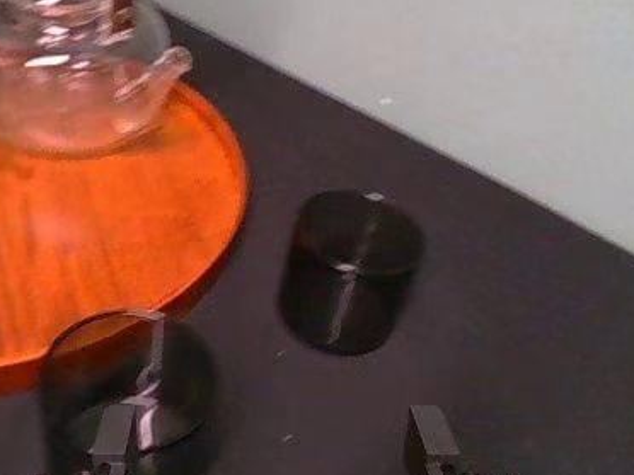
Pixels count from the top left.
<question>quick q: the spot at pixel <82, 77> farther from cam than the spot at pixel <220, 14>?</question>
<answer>No.</answer>
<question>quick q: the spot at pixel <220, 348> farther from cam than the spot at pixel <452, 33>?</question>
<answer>No.</answer>
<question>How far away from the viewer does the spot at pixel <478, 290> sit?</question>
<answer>40.1 centimetres.</answer>
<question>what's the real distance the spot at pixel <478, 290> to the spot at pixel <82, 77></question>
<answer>26.6 centimetres.</answer>
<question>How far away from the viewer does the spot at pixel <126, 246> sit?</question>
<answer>37.0 centimetres.</answer>
